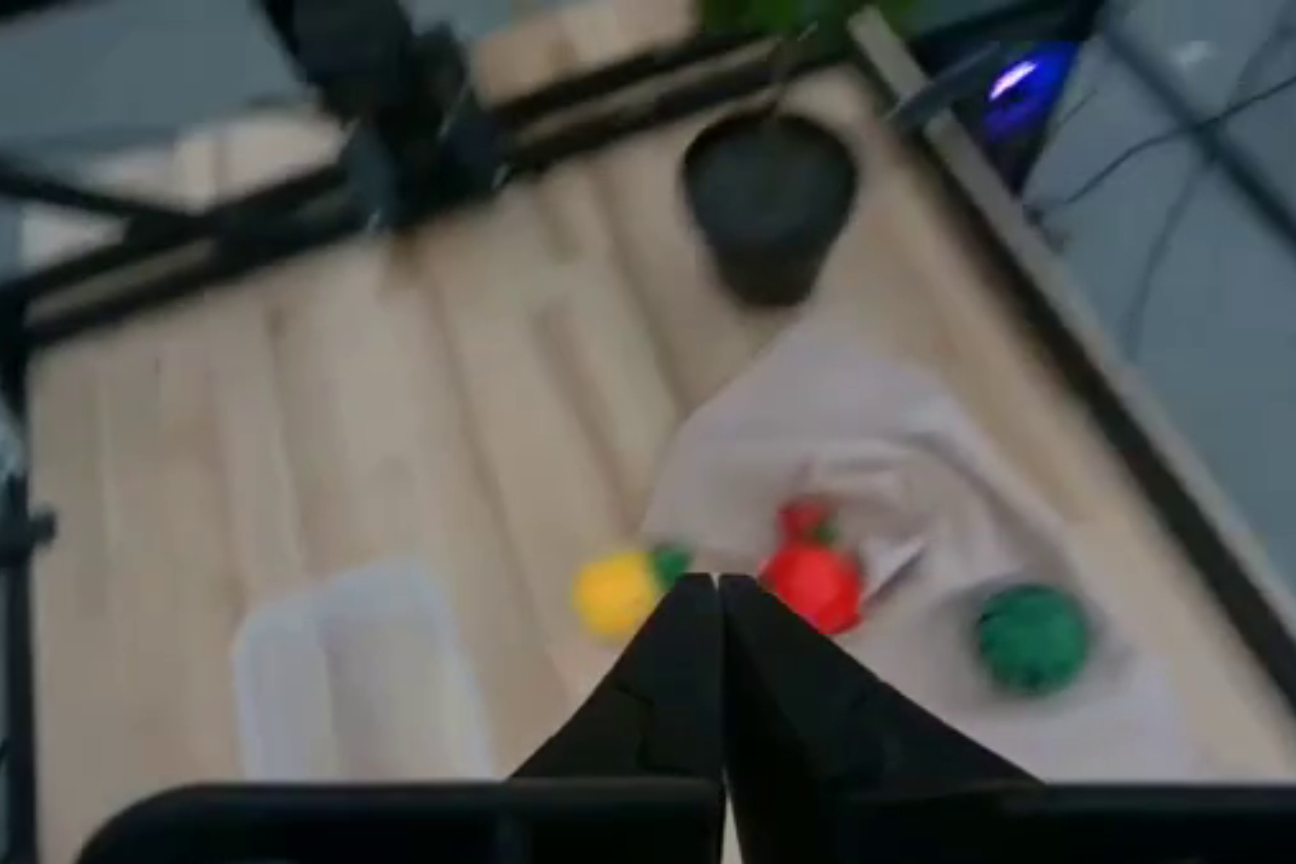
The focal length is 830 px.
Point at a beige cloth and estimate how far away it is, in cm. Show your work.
Position in the image: (834, 423)
Endpoints: (708, 405), (1171, 691)
Apparent span = √((1171 − 708)² + (691 − 405)²) = 544 px
True span ≈ 32.5 cm
Depth = focal length × true span ÷ apparent span = 830 × 32.5 ÷ 544 = 49.6 cm
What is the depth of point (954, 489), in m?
0.518
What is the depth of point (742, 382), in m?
0.584
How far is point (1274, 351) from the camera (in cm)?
148.0
